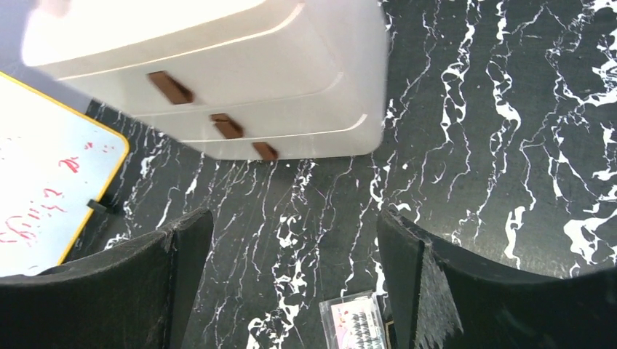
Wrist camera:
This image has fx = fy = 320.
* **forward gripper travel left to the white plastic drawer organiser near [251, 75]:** 13.2cm.
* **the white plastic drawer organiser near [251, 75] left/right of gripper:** Left.
